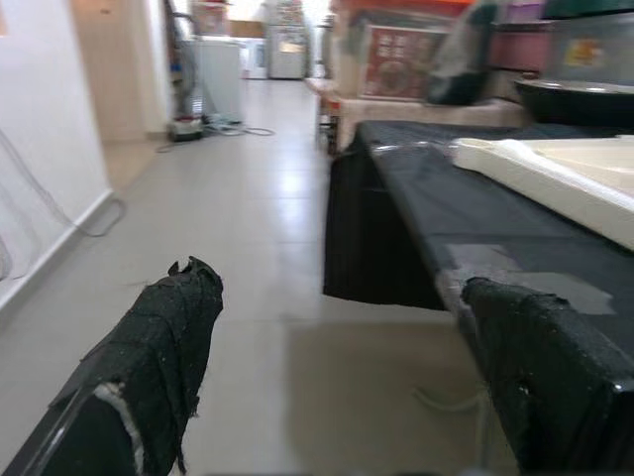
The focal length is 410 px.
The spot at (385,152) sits 64.3 cm from the camera.
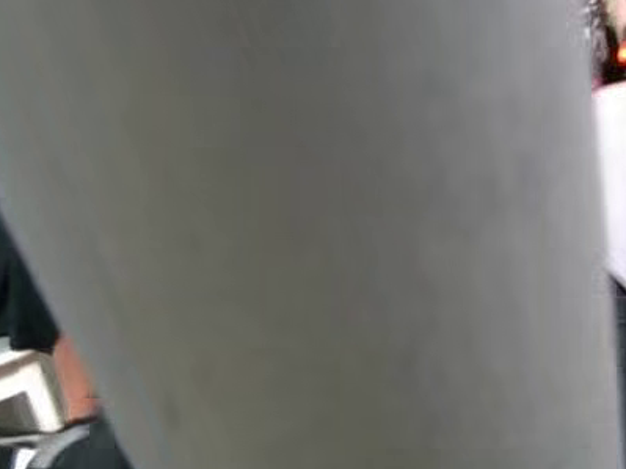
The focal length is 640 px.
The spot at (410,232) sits 5.0 cm from the camera.
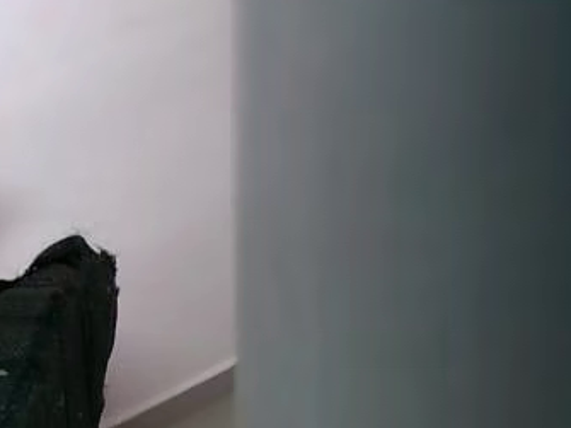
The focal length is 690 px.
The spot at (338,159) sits 5.4 cm from the camera.
